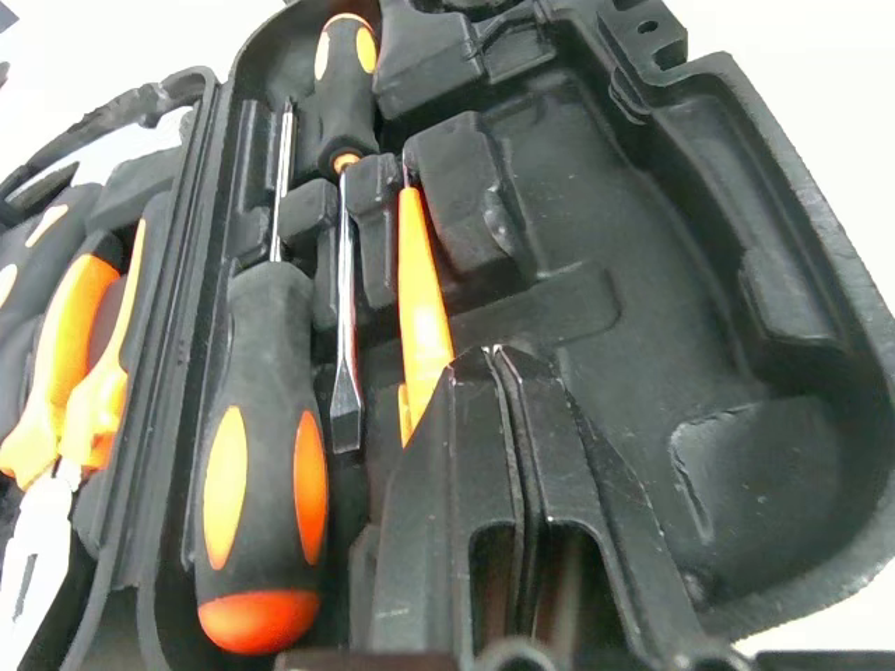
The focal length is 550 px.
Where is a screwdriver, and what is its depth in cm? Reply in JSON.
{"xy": [259, 503], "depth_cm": 9.9}
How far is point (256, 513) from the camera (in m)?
0.10
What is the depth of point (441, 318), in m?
0.12
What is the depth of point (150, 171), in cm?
20.3
